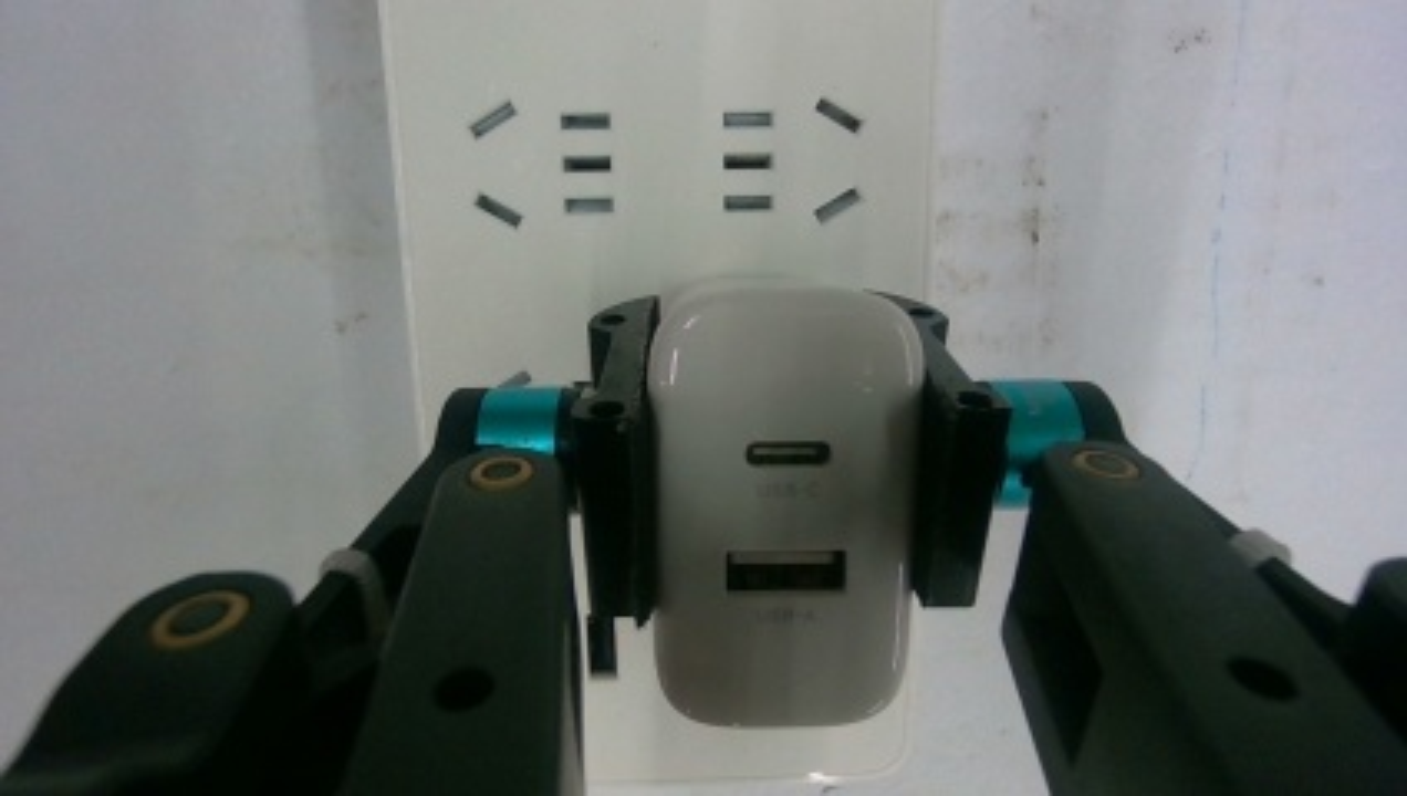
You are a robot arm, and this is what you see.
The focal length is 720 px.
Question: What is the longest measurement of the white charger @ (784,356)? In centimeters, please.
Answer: 6.0cm.

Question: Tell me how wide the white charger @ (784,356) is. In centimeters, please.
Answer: 3.3cm.

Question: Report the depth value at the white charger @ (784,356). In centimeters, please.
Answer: 9.0cm.

